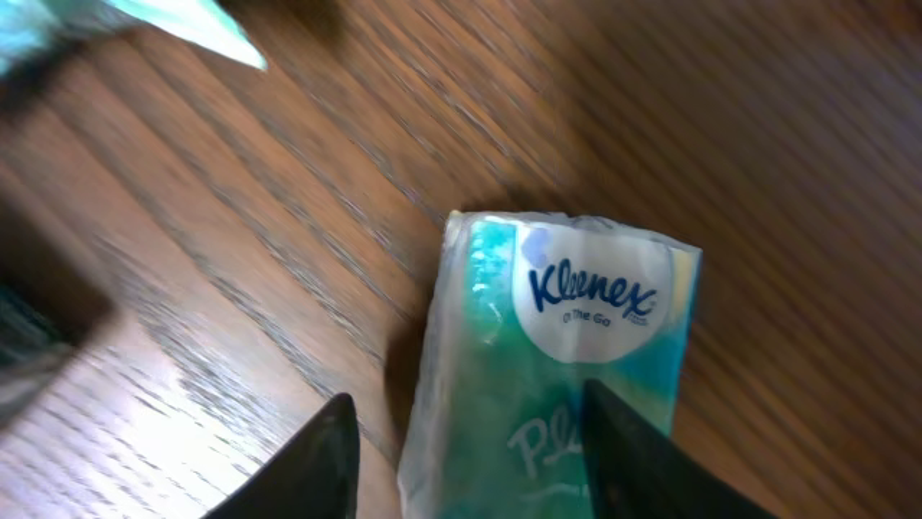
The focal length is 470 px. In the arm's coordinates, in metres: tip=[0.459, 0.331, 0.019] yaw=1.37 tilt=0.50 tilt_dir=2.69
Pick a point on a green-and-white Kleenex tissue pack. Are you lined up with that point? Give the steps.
Green-and-white Kleenex tissue pack: pixel (562, 303)
Where the gripper would land: (455, 429)
Gap right in the image ≈ 0.019 m
Gap up in the image ≈ 0.025 m
Image right, in the arm's axes = (cos(yaw), sin(yaw)) = (cos(1.37), sin(1.37)) = (0.199, 0.980)
Image up, in the arm's axes = (-sin(yaw), cos(yaw)) = (-0.980, 0.199)
Move = gap right * image right + gap up * image up = 0.019 * (0.199, 0.980) + 0.025 * (-0.980, 0.199) = (-0.021, 0.024) m
Target = tip + move = (0.459, 0.331) + (-0.021, 0.024) = (0.438, 0.355) m
Length of the move = sqrt((-0.021)^2 + 0.024^2) = 0.032 m
Lined up (within 0.02 m)? 0.032 >= 0.02, so no
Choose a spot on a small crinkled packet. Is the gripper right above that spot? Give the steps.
Small crinkled packet: pixel (36, 33)
Where the gripper would land: (455, 429)
Gap right in the image ≈ -0.094 m
Gap up in the image ≈ 0.086 m
Image right, in the arm's axes = (cos(yaw), sin(yaw)) = (cos(1.37), sin(1.37)) = (0.199, 0.980)
Image up, in the arm's axes = (-sin(yaw), cos(yaw)) = (-0.980, 0.199)
Move = gap right * image right + gap up * image up = -0.094 * (0.199, 0.980) + 0.086 * (-0.980, 0.199) = (-0.103, -0.075) m
Target = tip + move = (0.459, 0.331) + (-0.103, -0.075) = (0.356, 0.256) m
Length of the move = sqrt((-0.103)^2 + (-0.075)^2) = 0.127 m
Lined up (within 0.02 m)? 0.127 >= 0.02, so no
